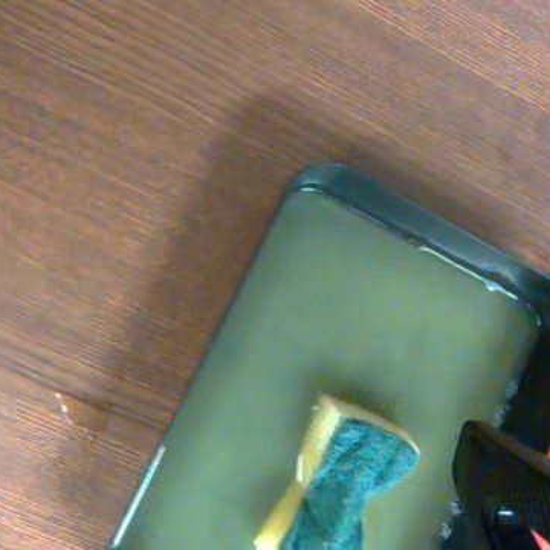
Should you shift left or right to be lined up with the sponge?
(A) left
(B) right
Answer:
B
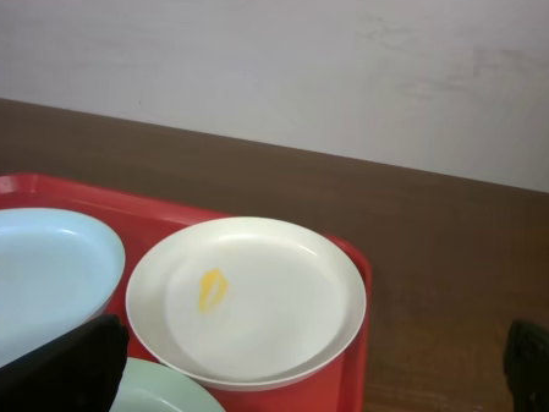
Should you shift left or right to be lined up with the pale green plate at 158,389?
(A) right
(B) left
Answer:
B
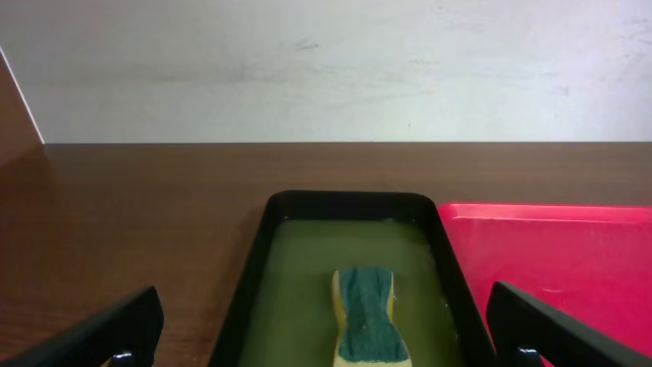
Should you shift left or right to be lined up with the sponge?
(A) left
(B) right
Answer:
B
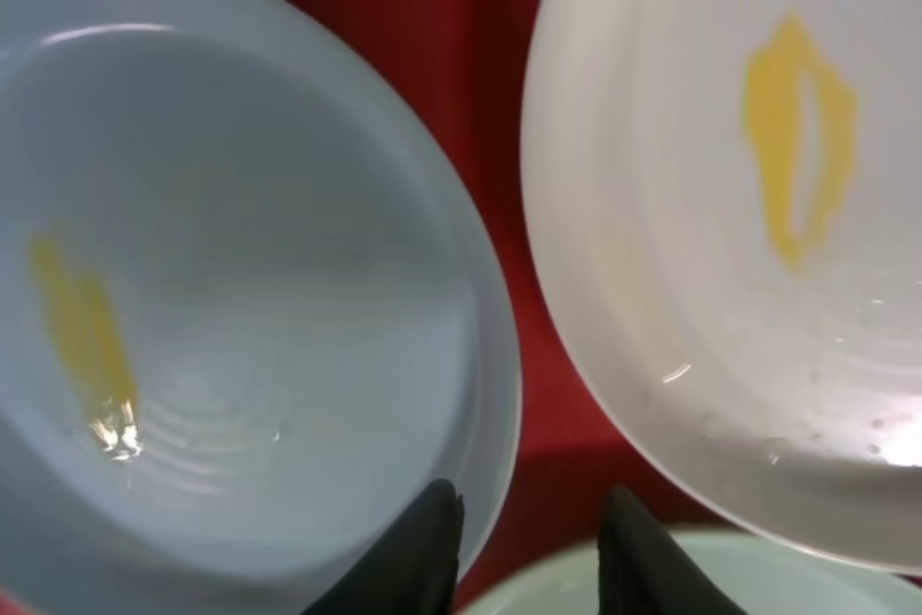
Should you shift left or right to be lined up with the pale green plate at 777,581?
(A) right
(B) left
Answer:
A
